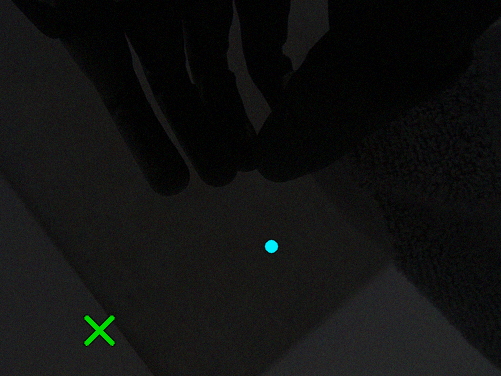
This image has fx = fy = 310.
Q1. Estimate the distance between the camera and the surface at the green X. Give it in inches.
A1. Roughly 24.1 inches from the viewpoint.

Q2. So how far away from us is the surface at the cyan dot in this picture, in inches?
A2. 27.0 inches or so.

